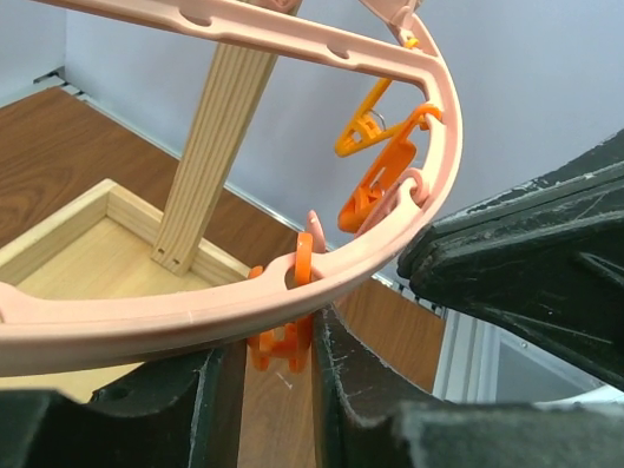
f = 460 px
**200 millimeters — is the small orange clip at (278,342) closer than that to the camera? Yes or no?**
yes

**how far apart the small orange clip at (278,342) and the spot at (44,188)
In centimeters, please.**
56.2

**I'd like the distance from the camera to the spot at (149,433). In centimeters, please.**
5.1

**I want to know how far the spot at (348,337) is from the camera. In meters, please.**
0.103

